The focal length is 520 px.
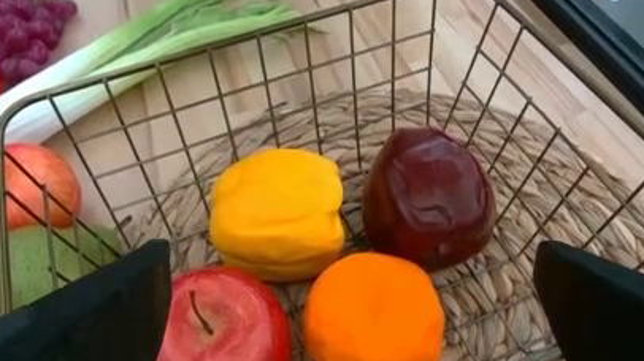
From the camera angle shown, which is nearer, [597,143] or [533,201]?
[533,201]

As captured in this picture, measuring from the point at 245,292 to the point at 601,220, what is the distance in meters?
0.254

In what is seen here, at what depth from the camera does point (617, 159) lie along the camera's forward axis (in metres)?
0.393

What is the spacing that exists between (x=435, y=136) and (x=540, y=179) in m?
0.116

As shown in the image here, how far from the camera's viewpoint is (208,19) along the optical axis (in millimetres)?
457

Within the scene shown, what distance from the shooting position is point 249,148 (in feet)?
1.310

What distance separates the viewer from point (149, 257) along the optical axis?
0.093 m

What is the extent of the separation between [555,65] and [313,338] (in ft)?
1.125

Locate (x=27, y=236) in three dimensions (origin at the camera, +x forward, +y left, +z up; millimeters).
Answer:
(287, 167, -32)

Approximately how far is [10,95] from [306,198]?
0.260 metres

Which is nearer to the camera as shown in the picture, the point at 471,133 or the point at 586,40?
the point at 471,133

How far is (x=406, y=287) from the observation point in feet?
0.863

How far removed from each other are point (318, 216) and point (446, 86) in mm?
218

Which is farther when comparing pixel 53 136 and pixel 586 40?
pixel 586 40

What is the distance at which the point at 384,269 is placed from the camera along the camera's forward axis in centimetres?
26.9

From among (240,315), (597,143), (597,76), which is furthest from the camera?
(597,76)

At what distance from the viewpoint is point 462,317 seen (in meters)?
0.317

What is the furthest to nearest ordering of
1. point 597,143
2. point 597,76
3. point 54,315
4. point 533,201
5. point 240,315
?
point 597,76 > point 597,143 > point 533,201 > point 240,315 > point 54,315

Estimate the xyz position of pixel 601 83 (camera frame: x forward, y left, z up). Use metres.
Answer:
(0.441, -0.240, 0.084)

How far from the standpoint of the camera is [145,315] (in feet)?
0.295

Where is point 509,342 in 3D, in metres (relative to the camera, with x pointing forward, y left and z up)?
(0.306, -0.111, -0.096)

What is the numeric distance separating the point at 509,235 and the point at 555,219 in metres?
0.037

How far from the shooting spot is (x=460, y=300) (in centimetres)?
32.3
